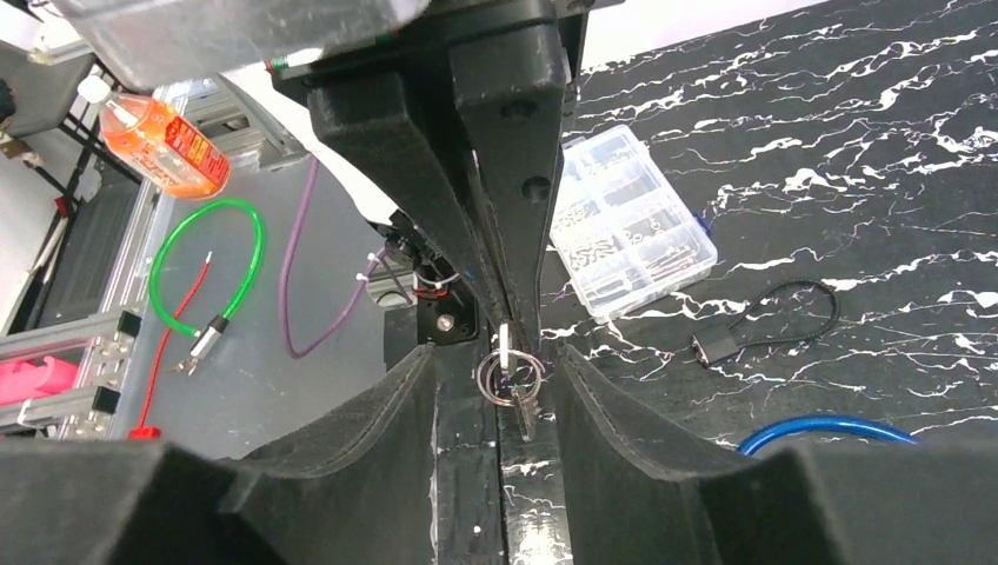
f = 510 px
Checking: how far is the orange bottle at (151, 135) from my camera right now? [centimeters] approx. 67.4 cm
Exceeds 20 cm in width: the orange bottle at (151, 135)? nope
